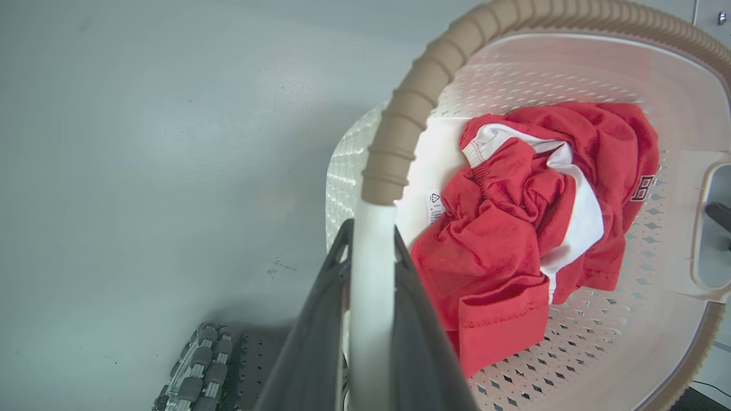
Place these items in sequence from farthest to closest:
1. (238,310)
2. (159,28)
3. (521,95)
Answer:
(238,310)
(159,28)
(521,95)

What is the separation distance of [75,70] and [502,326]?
0.48 meters

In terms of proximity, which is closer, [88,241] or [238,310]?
[88,241]

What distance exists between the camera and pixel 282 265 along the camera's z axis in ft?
1.46

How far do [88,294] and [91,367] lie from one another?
11.8cm

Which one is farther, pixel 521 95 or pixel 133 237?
pixel 133 237

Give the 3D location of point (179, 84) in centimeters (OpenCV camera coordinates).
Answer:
(-22.7, -16.3, 32.7)

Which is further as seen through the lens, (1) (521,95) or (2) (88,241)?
(2) (88,241)

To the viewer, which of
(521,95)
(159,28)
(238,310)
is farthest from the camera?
(238,310)

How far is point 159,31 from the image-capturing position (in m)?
0.31

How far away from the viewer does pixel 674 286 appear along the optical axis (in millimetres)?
211

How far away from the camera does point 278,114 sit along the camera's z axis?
377mm

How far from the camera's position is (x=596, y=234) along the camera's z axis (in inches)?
7.39

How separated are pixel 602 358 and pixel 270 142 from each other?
16.85 inches

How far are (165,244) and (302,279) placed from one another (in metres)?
0.20

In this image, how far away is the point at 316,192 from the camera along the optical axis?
0.44 metres

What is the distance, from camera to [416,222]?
0.23m

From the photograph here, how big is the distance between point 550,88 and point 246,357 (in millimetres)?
462

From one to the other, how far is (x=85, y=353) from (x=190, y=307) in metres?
0.14

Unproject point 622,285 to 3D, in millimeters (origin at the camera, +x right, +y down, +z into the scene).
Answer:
(226, 58, 238)

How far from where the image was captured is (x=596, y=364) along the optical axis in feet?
0.72

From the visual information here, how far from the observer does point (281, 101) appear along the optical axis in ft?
1.23

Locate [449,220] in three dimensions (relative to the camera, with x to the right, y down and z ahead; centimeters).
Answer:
(6.6, 0.1, 22.1)
